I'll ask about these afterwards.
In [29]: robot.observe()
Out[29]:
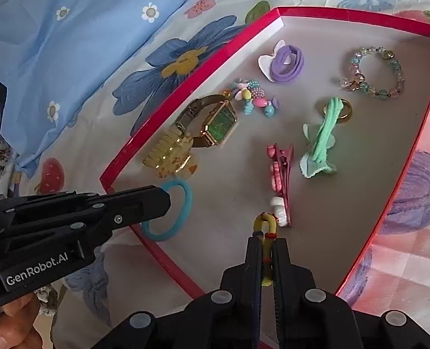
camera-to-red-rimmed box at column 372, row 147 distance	14.8 cm
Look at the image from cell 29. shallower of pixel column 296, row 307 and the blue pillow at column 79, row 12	pixel column 296, row 307
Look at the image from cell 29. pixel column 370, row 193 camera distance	13.3 cm
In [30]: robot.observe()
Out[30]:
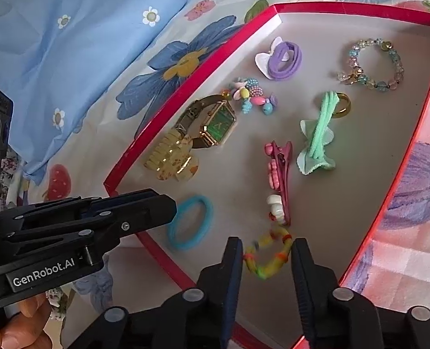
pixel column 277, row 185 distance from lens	15.0 cm
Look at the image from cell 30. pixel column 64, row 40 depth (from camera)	54.7 cm
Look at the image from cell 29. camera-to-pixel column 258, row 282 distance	8.8 cm
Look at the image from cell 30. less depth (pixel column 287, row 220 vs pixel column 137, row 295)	pixel column 287, row 220
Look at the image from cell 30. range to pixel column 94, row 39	51.3 cm
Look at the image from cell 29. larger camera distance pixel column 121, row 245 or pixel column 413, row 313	pixel column 121, row 245
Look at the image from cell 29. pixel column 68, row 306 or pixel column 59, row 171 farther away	pixel column 59, row 171
